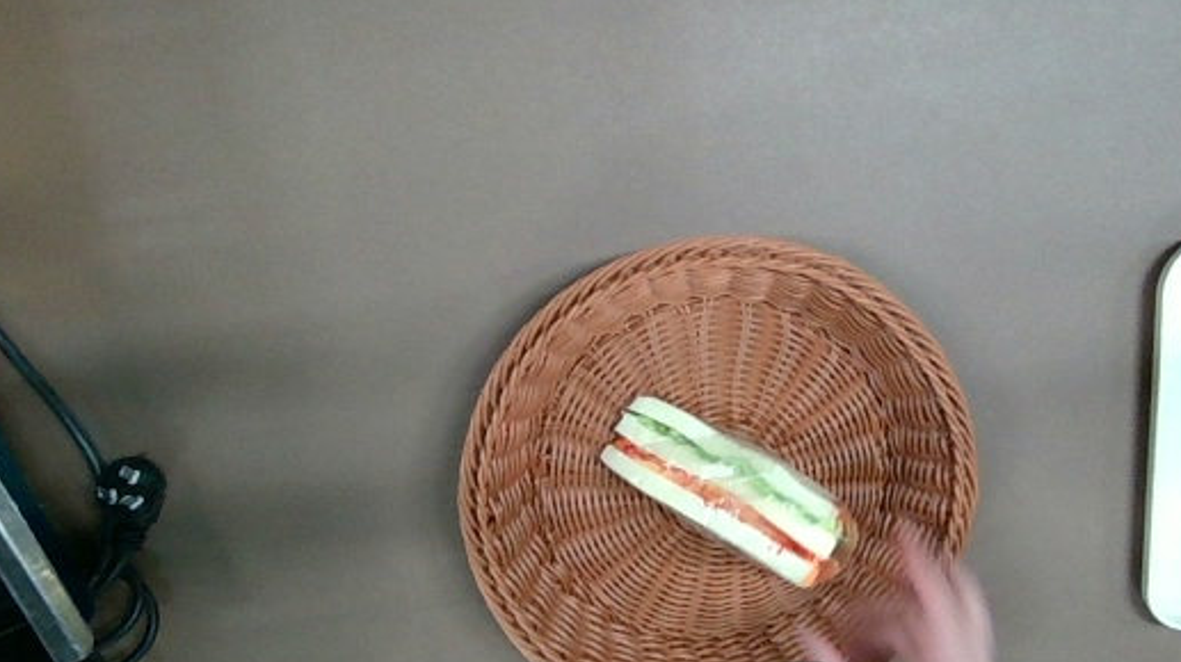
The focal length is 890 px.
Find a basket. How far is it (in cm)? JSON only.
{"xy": [563, 583], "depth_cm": 54.5}
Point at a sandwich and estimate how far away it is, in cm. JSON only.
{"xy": [722, 491], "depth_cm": 46.1}
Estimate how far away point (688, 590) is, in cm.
55.5
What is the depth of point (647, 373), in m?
0.52
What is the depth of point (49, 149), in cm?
48.3
